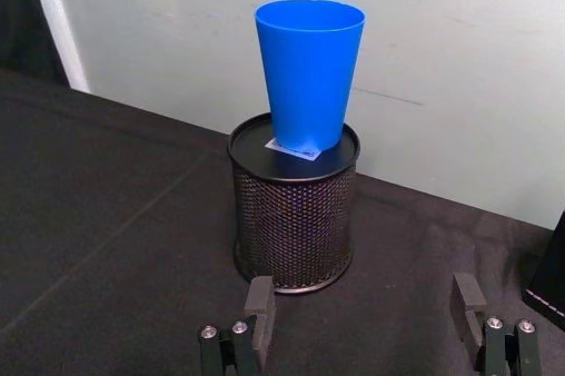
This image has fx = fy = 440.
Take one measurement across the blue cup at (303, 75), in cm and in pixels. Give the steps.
Physical size ≈ 4.9 cm
Edge pixels: (265, 75), (352, 75)
Size in pixels = 352 - 265 = 87 px
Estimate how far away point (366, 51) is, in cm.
64.1
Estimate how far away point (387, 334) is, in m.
0.275
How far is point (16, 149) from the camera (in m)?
0.423
